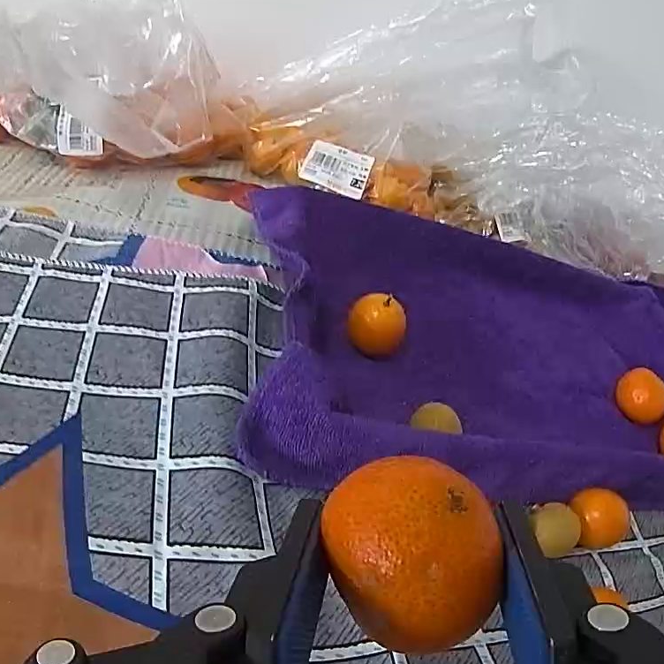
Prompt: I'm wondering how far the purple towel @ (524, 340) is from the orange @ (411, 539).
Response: 0.296 meters.

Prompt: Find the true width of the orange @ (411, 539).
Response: 0.033 meters.

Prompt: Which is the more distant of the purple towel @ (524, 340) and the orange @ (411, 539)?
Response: The purple towel.

